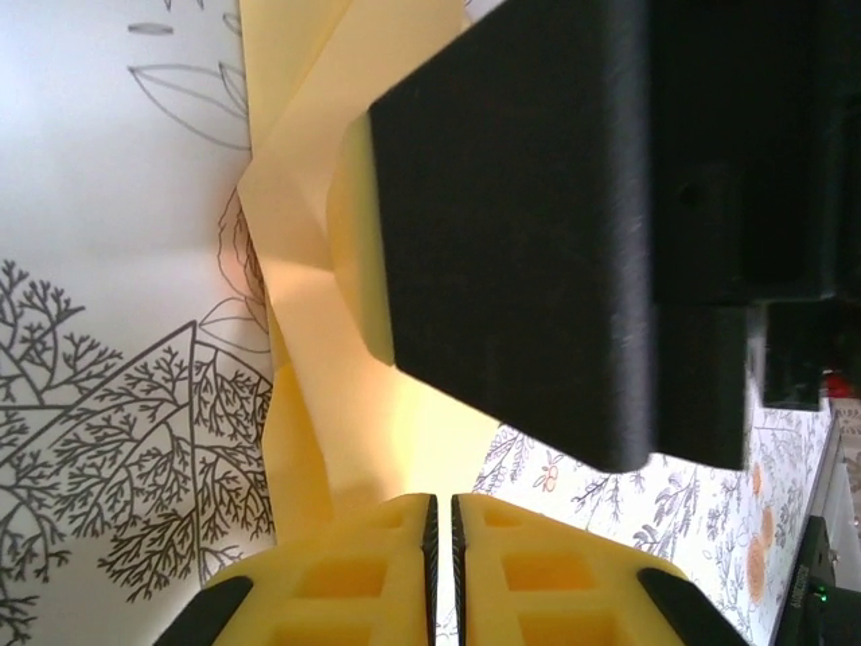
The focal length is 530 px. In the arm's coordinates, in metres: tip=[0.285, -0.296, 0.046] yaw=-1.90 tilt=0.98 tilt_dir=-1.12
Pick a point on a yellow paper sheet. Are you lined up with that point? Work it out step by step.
Yellow paper sheet: pixel (390, 436)
Where the gripper would land if lowered vertically: (346, 498)
Offset right in the picture ≈ 0.010 m
Offset up in the picture ≈ 0.013 m
Picture right, in the arm's axes = (cos(yaw), sin(yaw)) = (cos(-1.90), sin(-1.90)) = (-0.323, -0.946)
Picture up, in the arm's axes = (-sin(yaw), cos(yaw)) = (0.946, -0.323)
Move = offset right * picture right + offset up * picture up = 0.010 * (-0.323, -0.946) + 0.013 * (0.946, -0.323) = (0.009, -0.014) m
Goal = tip + move = (0.285, -0.296) + (0.009, -0.014) = (0.294, -0.310) m
Length of the move = sqrt(0.009^2 + (-0.014)^2) = 0.017 m
Lined up (within 0.02 m)? 0.017 < 0.02, so yes
